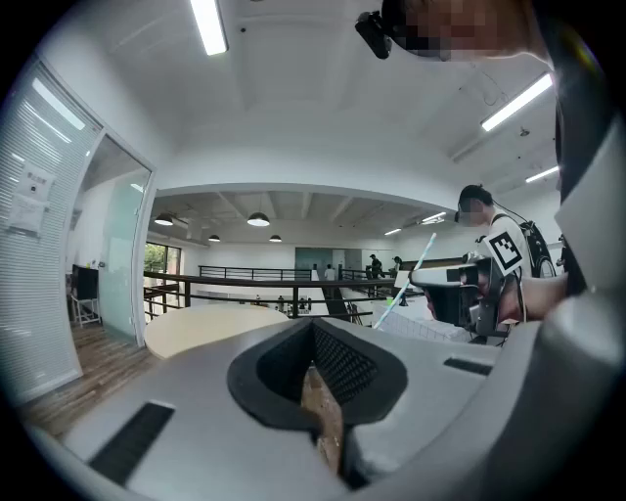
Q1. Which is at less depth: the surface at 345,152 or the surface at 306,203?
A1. The surface at 345,152.

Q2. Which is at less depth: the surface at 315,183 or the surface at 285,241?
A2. The surface at 315,183.

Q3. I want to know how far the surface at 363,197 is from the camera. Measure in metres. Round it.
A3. 1.9m.

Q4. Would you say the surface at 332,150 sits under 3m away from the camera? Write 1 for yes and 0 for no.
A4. 1

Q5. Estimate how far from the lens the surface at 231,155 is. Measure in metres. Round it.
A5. 1.5m.

